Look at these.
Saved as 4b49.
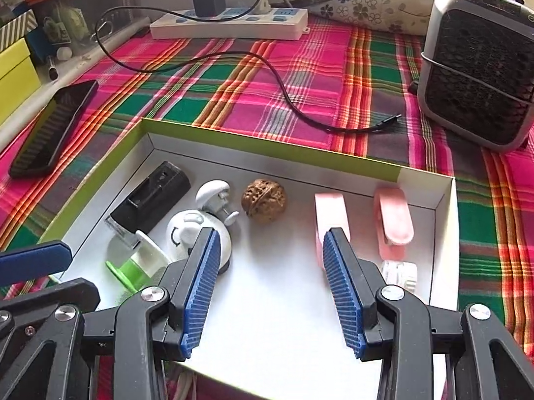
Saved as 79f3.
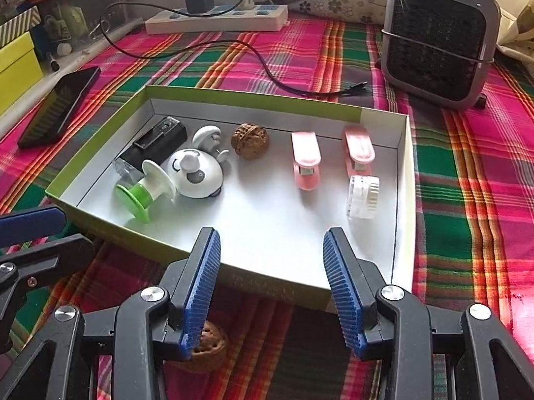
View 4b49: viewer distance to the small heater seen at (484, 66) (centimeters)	18.9
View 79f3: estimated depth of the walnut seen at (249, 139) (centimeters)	22.5
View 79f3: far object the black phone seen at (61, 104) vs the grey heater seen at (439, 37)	black phone
